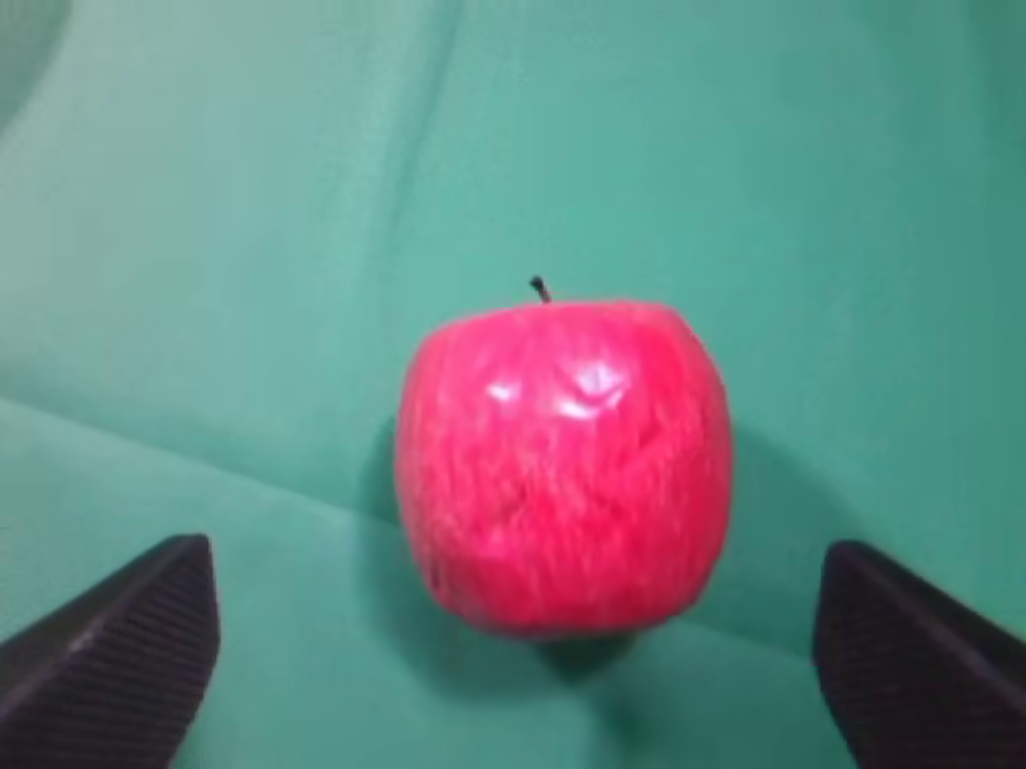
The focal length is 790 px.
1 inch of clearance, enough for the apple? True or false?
false
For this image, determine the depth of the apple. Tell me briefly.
Somewhere near 5.6 inches.
